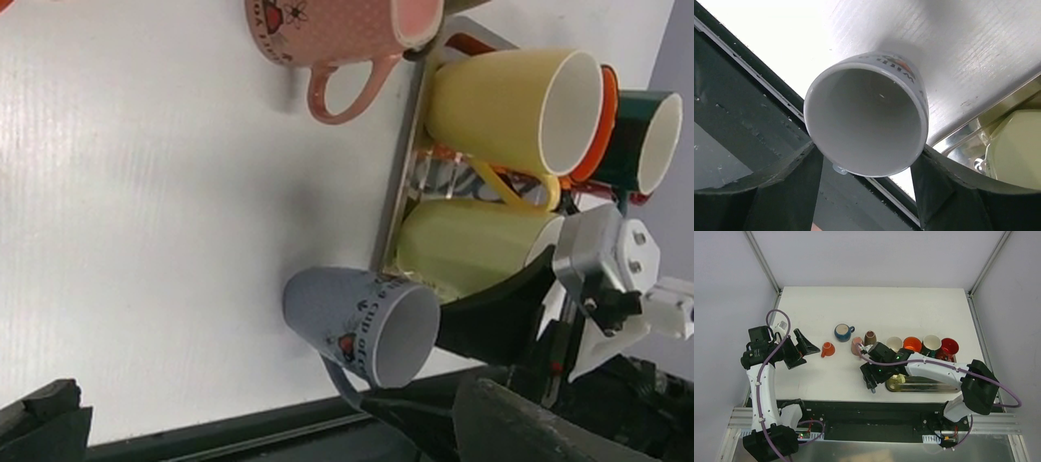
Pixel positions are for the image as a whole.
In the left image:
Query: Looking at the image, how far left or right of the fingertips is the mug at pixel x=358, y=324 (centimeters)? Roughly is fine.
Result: right: 5 centimeters
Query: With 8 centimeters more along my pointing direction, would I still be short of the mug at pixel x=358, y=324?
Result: yes
